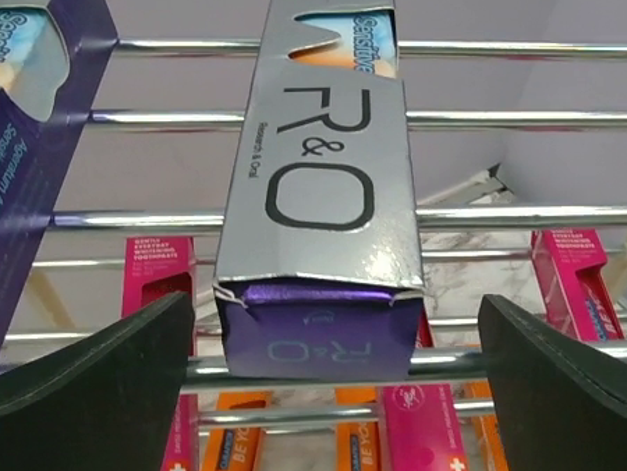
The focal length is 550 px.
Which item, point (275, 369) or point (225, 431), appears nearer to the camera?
point (275, 369)

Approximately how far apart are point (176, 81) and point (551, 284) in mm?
313

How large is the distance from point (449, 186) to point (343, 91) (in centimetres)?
58.7

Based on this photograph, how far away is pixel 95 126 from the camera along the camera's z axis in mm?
223

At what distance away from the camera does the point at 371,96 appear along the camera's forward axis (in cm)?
16.1

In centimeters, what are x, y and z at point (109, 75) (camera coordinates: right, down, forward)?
(-14.7, -11.5, 40.4)

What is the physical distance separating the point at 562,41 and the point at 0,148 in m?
0.600

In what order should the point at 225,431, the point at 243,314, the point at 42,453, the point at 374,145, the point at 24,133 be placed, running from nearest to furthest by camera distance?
the point at 42,453, the point at 243,314, the point at 374,145, the point at 24,133, the point at 225,431

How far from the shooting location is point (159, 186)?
49.0cm

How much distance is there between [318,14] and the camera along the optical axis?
0.198 meters

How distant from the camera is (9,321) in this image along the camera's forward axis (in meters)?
0.157

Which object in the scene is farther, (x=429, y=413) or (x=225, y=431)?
(x=225, y=431)

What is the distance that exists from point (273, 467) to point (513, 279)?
33.2 centimetres

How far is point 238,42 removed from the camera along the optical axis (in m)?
0.259

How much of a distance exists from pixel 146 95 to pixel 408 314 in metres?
0.360

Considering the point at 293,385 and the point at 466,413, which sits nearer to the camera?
the point at 293,385

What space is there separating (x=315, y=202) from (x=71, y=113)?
0.123 metres

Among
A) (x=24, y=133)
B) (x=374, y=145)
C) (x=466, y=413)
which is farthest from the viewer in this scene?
(x=466, y=413)

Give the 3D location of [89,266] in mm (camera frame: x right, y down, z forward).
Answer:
(-153, 22, 386)

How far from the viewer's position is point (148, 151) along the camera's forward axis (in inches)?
18.12

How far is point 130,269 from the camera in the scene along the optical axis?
0.334 meters

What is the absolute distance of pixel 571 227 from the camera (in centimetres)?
18.8

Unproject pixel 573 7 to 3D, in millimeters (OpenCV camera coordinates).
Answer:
(279, -245, 565)
